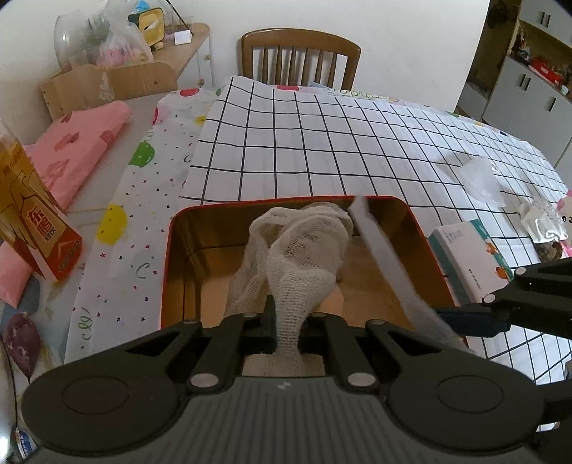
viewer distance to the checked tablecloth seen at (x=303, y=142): 34.4 cm
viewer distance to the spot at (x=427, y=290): 17.6 cm
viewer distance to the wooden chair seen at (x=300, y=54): 88.8 cm
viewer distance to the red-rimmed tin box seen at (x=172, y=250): 16.5 cm
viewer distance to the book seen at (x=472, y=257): 22.1 cm
